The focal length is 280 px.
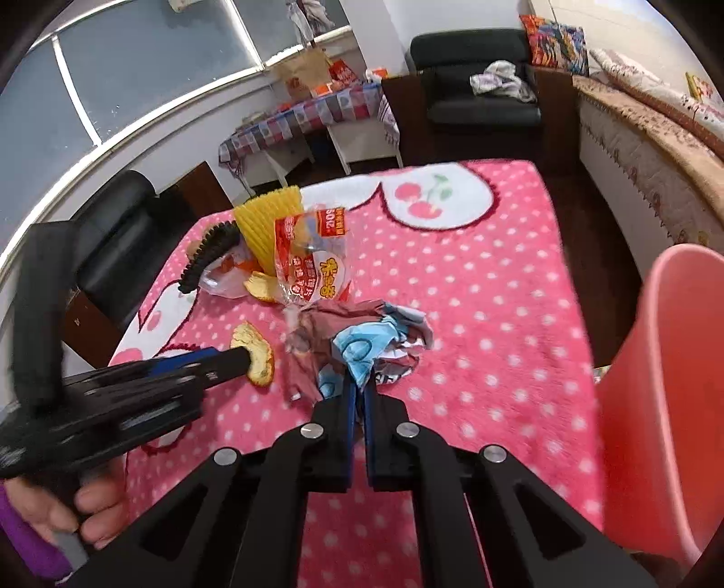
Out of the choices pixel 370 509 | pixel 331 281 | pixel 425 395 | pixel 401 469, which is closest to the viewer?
pixel 401 469

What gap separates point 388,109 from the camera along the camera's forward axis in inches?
42.83

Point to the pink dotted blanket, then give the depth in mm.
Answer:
(498,317), 154 mm

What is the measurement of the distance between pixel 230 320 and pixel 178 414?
0.511 feet

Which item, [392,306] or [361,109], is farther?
[361,109]

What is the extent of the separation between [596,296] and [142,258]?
5.997 feet

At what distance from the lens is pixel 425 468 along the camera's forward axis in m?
0.061

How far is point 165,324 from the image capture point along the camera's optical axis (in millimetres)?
279

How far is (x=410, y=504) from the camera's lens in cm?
10.2

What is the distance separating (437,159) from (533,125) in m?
0.529

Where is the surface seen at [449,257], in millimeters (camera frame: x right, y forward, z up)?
(67, 201, 37)

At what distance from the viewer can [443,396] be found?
138 mm

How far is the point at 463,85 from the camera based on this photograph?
3.504 ft

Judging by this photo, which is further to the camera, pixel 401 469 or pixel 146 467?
pixel 146 467

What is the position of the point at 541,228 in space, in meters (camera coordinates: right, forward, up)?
(0.142, 0.177, 0.061)

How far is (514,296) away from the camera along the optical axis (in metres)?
0.157

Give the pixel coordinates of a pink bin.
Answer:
(670, 362)

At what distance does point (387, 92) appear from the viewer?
1.020 meters

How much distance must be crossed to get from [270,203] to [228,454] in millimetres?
185

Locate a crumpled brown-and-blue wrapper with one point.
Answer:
(362,335)
